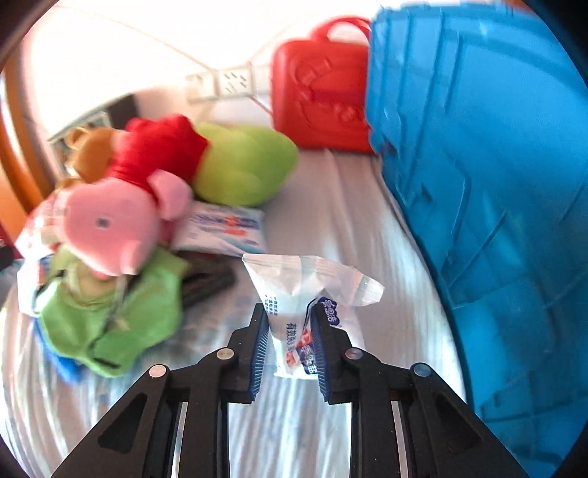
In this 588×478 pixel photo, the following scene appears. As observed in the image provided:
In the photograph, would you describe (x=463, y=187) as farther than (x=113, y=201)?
No

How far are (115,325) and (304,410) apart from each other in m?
0.184

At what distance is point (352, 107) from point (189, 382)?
411 millimetres

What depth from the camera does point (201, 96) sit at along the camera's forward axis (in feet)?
1.323

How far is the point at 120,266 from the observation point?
0.489ft

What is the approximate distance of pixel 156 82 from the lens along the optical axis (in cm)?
35.1

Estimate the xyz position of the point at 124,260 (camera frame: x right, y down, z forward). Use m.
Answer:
(-0.133, 0.008, 0.148)

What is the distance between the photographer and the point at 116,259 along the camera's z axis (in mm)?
146

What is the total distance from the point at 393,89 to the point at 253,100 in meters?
0.347

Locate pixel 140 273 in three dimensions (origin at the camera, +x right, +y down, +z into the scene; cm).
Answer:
(-14.5, 2.3, 18.7)

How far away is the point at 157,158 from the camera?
0.177 m

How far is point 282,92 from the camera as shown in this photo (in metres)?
0.323

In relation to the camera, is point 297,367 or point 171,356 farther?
point 171,356

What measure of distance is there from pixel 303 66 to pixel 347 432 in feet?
1.534

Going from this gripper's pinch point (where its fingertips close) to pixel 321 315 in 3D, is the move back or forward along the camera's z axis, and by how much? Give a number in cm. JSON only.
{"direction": "back", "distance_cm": 2.5}

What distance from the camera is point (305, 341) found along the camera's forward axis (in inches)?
4.61

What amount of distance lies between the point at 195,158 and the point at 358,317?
0.233 meters

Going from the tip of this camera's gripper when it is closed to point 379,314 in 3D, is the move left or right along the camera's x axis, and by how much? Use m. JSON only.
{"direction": "right", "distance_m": 0.087}

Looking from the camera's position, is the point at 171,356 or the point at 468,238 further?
the point at 171,356

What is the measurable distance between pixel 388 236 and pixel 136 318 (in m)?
0.293

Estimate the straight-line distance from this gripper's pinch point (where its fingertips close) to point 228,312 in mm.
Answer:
101

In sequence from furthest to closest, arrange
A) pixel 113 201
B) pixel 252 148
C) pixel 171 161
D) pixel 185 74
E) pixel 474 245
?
pixel 185 74 → pixel 252 148 → pixel 171 161 → pixel 113 201 → pixel 474 245

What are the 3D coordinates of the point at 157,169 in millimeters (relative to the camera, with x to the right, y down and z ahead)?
(-125, -77, 179)

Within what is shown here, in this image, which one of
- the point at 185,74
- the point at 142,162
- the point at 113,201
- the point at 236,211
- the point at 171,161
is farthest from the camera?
the point at 185,74

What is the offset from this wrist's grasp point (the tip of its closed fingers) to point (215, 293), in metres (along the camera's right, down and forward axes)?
(-0.074, 0.005, 0.083)

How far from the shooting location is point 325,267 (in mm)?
118

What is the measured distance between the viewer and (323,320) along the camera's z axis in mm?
100
